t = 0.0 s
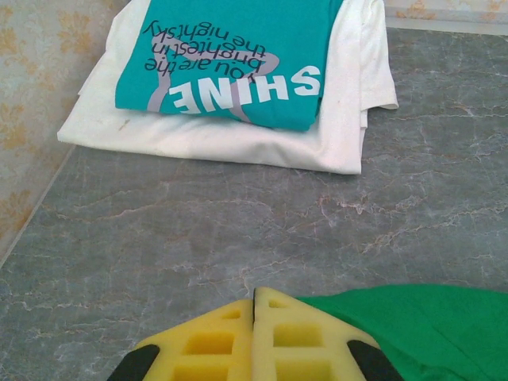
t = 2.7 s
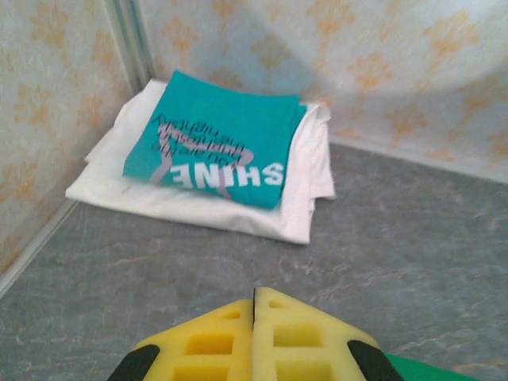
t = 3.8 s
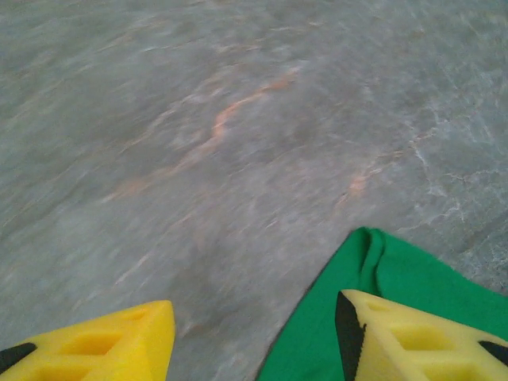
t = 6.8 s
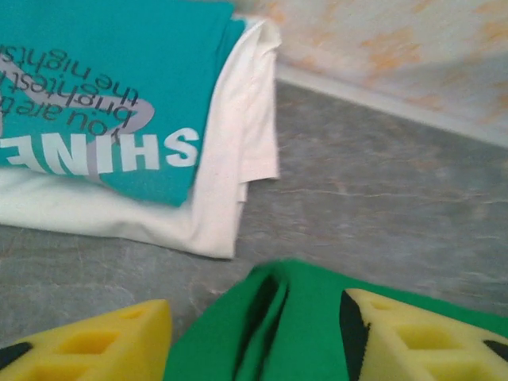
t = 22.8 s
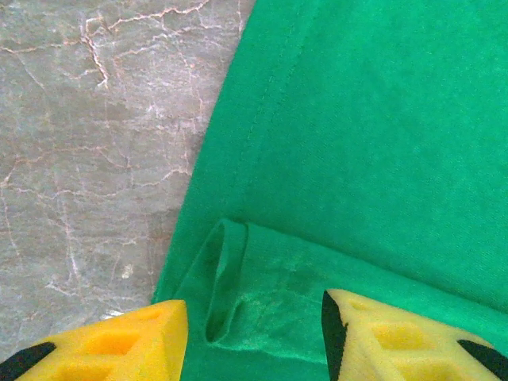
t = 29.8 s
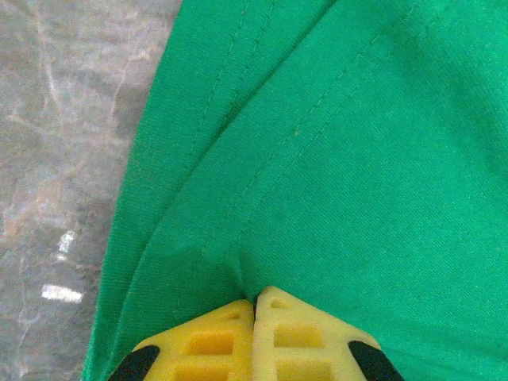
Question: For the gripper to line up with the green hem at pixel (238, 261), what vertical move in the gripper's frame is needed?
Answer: up 0.7 inches

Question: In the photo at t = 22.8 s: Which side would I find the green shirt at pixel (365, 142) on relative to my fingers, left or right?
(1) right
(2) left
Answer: (1)

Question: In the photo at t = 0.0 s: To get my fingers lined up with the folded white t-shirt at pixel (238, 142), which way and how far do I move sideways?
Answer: left 0.6 inches

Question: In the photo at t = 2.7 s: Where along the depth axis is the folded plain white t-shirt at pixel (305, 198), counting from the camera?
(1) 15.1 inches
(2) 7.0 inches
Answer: (1)

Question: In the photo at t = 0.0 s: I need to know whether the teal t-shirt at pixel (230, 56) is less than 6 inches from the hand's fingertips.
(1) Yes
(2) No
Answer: (2)

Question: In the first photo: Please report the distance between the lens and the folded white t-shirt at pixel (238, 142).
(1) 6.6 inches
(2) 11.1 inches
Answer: (2)

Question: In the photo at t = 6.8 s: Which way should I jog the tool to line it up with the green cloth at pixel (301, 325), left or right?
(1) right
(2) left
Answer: (1)

